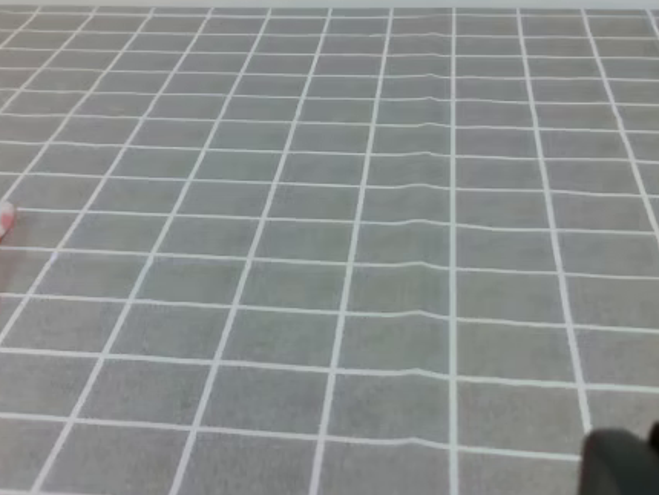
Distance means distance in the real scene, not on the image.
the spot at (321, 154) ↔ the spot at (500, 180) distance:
10 centimeters.
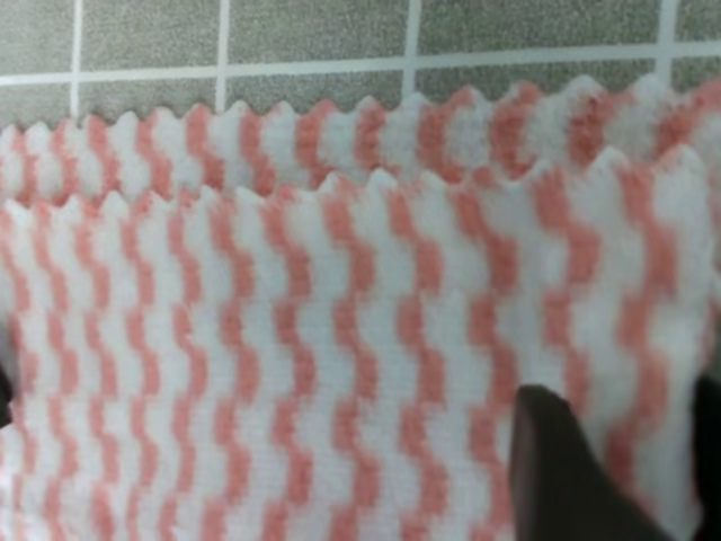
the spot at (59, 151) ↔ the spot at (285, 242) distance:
7 centimeters.
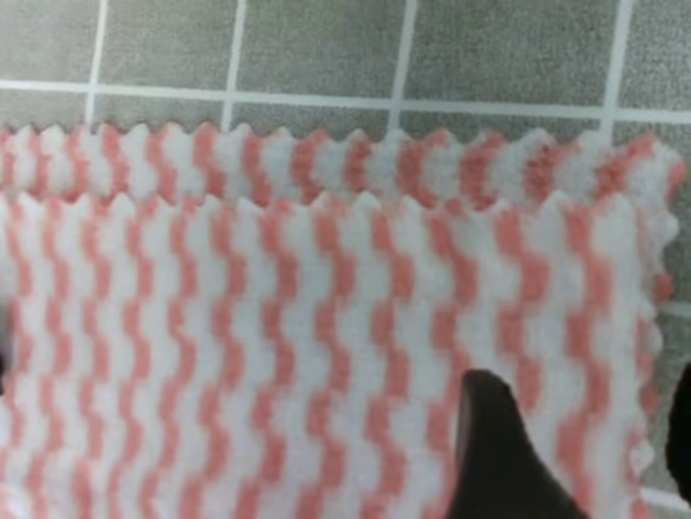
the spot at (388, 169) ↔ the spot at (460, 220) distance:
2 centimeters.
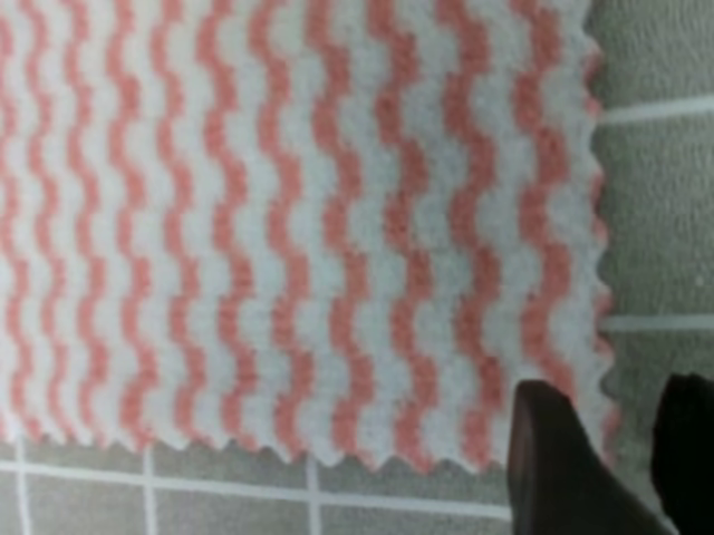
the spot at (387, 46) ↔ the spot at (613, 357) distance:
8 centimeters.
